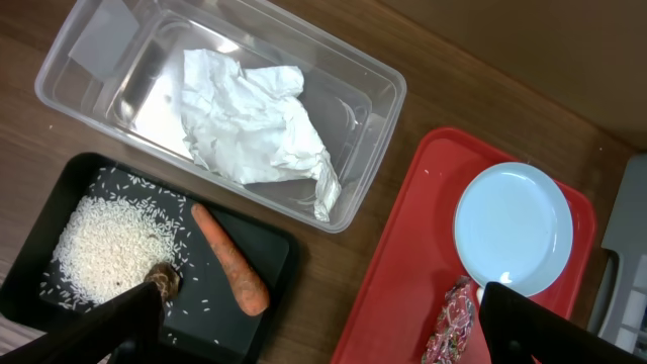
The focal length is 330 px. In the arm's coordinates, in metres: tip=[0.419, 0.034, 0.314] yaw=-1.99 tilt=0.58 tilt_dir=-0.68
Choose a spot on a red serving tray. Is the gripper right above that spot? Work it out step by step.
Red serving tray: at (417, 268)
Going straight down, the gripper lands at: (280, 234)
Error right in the picture ≈ 0.183 m
Error up in the picture ≈ -0.044 m
Picture right, in the arm's axes = (cos(yaw), sin(yaw)) = (cos(-1.99), sin(-1.99)) = (-0.407, -0.913)
Picture up, in the arm's axes = (-sin(yaw), cos(yaw)) = (0.913, -0.407)
Move = error right · picture right + error up · picture up = 0.183 · (-0.407, -0.913) + (-0.044) · (0.913, -0.407) = (-0.115, -0.149) m
Goal = tip + move = (0.419, 0.034) + (-0.115, -0.149) = (0.304, -0.115) m
Distance to move = √((-0.115)² + (-0.149)²) = 0.188 m
Lined up (within 0.02 m)? 0.188 ≥ 0.02, so no
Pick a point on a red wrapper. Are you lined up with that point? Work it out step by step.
Red wrapper: at (448, 340)
Going straight down, the gripper lands at: (280, 234)
Error right in the picture ≈ 0.224 m
Error up in the picture ≈ -0.138 m
Picture right, in the arm's axes = (cos(yaw), sin(yaw)) = (cos(-1.99), sin(-1.99)) = (-0.407, -0.913)
Picture up, in the arm's axes = (-sin(yaw), cos(yaw)) = (0.913, -0.407)
Move = error right · picture right + error up · picture up = 0.224 · (-0.407, -0.913) + (-0.138) · (0.913, -0.407) = (-0.217, -0.148) m
Goal = tip + move = (0.419, 0.034) + (-0.217, -0.148) = (0.202, -0.114) m
Distance to move = √((-0.217)² + (-0.148)²) = 0.263 m
Lined up (within 0.02 m)? 0.263 ≥ 0.02, so no
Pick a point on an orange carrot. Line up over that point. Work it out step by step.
Orange carrot: at (248, 286)
Going straight down, the gripper lands at: (280, 234)
Error right in the picture ≈ -0.036 m
Error up in the picture ≈ -0.057 m
Picture right, in the arm's axes = (cos(yaw), sin(yaw)) = (cos(-1.99), sin(-1.99)) = (-0.407, -0.913)
Picture up, in the arm's axes = (-sin(yaw), cos(yaw)) = (0.913, -0.407)
Move = error right · picture right + error up · picture up = -0.036 · (-0.407, -0.913) + (-0.057) · (0.913, -0.407) = (-0.037, 0.056) m
Goal = tip + move = (0.419, 0.034) + (-0.037, 0.056) = (0.382, 0.090) m
Distance to move = √((-0.037)² + 0.056²) = 0.067 m
Lined up before the move (within 0.02 m)? 0.067 ≥ 0.02, so no
